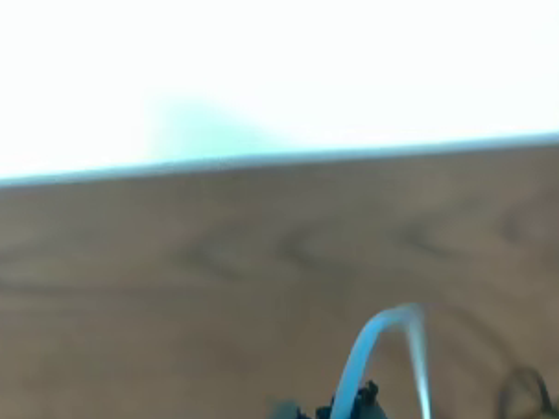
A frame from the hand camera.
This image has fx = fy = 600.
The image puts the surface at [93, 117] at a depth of 20.9 inches.
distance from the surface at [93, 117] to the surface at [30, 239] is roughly 5.2 inches
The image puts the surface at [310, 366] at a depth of 19.2 inches.
